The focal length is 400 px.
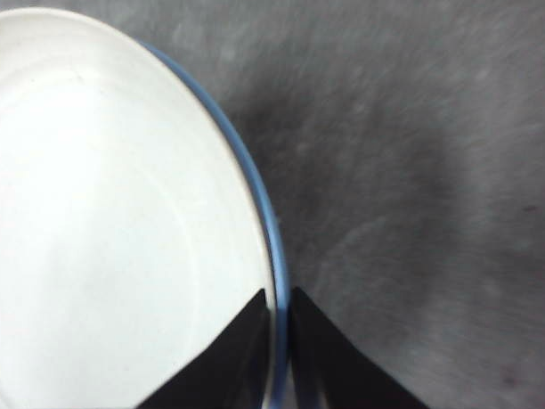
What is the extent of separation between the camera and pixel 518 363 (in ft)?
0.590

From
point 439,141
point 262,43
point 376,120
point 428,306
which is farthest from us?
point 262,43

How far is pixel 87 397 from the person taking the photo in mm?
171

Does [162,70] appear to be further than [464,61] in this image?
No

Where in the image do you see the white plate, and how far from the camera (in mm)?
(103, 225), 164 mm

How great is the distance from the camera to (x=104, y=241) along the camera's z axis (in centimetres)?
16.4

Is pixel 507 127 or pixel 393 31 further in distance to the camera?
pixel 393 31

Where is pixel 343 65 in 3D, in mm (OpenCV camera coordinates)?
(48, -94, 271)

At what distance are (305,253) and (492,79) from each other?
0.144 m

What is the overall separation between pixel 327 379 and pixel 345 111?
209 mm

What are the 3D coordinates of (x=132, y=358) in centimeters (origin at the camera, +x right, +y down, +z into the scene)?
(-5.6, 6.1, 16.1)

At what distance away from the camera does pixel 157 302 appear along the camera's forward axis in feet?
0.512

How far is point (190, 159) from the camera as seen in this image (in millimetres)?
144

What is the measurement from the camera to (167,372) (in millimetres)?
155

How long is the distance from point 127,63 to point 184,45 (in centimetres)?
21.9

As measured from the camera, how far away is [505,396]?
17.8 cm

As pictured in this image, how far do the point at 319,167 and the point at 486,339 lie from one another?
0.426 feet

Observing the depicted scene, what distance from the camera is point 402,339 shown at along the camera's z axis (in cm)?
20.3
